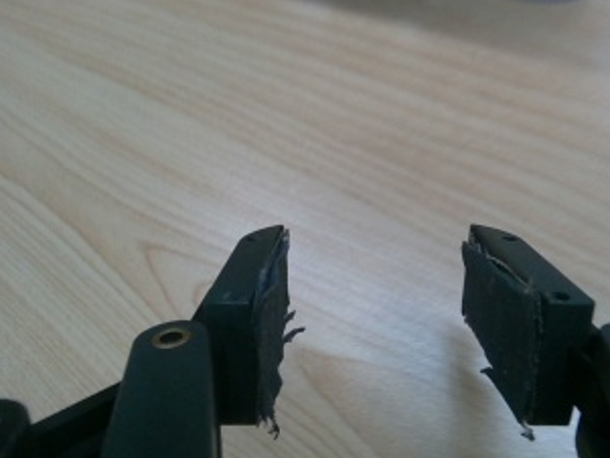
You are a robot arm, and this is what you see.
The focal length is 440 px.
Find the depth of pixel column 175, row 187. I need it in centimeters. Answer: 18
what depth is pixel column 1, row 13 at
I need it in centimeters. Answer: 29
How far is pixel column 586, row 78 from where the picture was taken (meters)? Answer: 0.16
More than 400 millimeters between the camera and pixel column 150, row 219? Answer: no
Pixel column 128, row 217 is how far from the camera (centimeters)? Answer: 17
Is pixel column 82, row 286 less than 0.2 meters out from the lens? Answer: yes
